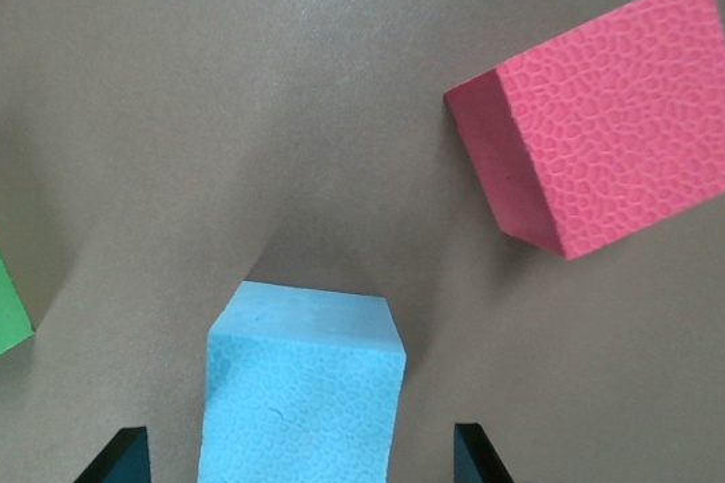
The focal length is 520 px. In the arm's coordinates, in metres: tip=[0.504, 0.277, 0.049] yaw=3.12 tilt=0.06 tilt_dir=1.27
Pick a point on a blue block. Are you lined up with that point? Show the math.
Blue block: at (304, 376)
Going straight down, the gripper lands at: (302, 434)
Gap right in the image ≈ 0.003 m
Gap up in the image ≈ 0.023 m
Image right, in the arm's axes = (cos(yaw), sin(yaw)) = (cos(3.12), sin(3.12)) = (-1.000, 0.022)
Image up, in the arm's axes = (-sin(yaw), cos(yaw)) = (-0.022, -1.000)
Move = gap right × image right + gap up × image up = 0.003 × (-1.000, 0.022) + 0.023 × (-0.022, -1.000) = (-0.004, -0.023) m
Goal = tip + move = (0.504, 0.277) + (-0.004, -0.023) = (0.500, 0.254) m
Distance to move = √((-0.004)² + (-0.023)²) = 0.023 m
Lined up (within 0.02 m)? 0.023 ≥ 0.02, so no
